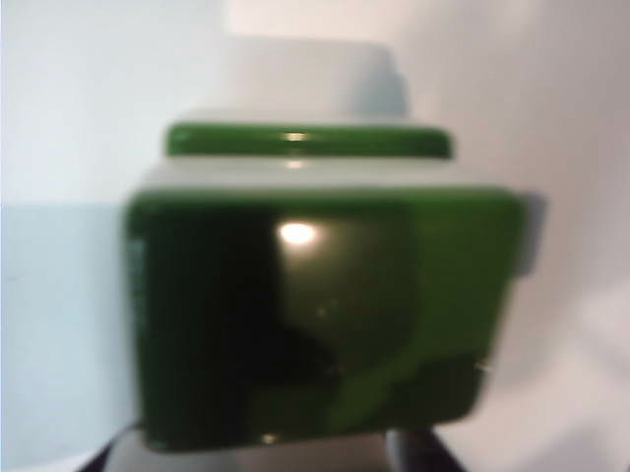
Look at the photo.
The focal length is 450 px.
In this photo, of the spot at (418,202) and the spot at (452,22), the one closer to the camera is the spot at (418,202).
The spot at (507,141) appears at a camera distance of 83 millimeters.
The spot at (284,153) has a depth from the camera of 67 millimeters.
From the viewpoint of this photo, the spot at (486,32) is 75 millimeters away.
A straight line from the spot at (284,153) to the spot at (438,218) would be 26 millimeters long.
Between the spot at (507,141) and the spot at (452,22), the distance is 24 millimeters.
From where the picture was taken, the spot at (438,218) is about 52 millimeters away.
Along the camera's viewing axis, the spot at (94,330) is 85 millimeters out.
